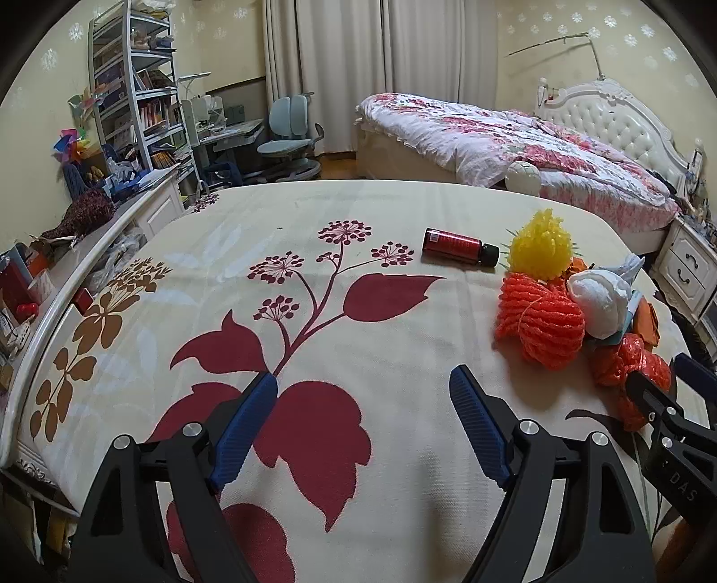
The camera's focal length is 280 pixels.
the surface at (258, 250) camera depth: 10.8 in
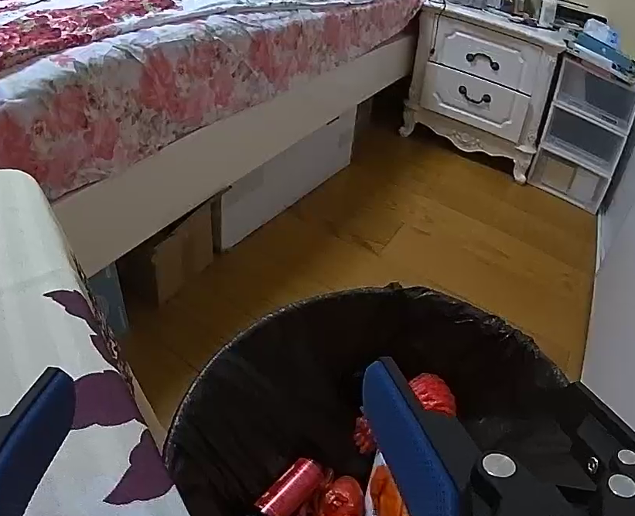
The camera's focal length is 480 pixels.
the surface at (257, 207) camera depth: 48.0 in
